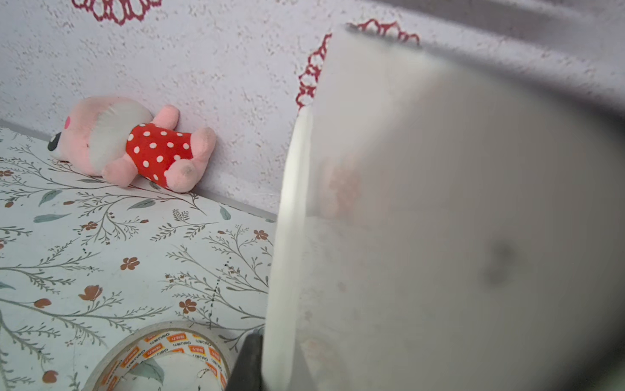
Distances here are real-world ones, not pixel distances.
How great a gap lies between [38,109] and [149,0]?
26.8cm

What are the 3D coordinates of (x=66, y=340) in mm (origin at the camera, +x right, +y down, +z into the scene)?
(-181, 100, 195)

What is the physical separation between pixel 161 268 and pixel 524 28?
1.434 feet

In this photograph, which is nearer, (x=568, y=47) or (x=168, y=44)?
(x=568, y=47)

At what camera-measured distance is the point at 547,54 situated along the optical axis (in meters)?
0.327

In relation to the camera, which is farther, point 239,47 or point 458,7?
point 239,47

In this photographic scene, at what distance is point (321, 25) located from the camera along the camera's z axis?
33.4 centimetres

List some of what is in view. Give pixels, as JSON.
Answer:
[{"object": "outermost square plate", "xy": [452, 249]}]

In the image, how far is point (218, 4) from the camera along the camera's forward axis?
0.333 metres

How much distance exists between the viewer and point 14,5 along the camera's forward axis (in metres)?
0.349

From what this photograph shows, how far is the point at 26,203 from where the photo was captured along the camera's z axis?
282 mm

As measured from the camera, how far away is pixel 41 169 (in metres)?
0.331

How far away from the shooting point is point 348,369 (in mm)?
79

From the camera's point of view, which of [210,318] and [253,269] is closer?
[210,318]

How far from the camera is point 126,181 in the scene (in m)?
0.340

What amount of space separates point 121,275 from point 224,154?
8.36 inches

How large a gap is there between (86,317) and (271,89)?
300mm

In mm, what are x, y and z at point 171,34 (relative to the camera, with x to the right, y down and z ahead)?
(-184, -197, 351)
